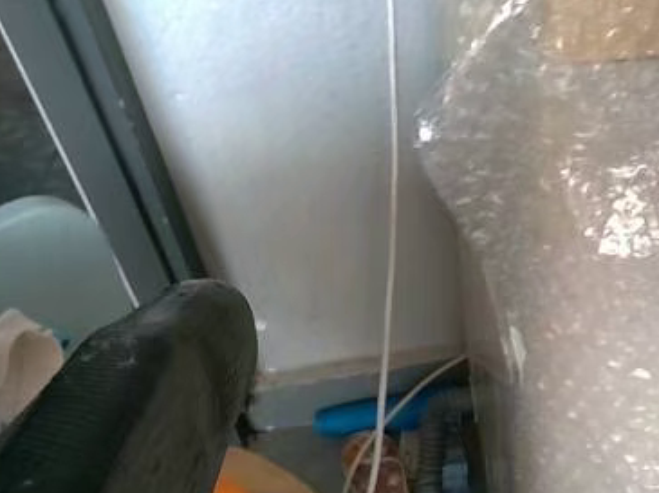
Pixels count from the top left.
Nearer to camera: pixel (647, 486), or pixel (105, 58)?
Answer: pixel (647, 486)
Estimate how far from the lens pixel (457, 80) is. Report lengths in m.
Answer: 0.253 metres
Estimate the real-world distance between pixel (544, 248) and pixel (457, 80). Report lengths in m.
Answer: 0.076 metres
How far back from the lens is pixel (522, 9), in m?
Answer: 0.234 metres
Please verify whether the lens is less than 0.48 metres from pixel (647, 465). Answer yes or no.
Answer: yes
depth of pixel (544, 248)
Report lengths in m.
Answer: 0.282 metres
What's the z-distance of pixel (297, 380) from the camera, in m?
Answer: 1.098 metres
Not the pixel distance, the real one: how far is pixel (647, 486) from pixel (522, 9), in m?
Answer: 0.223 metres
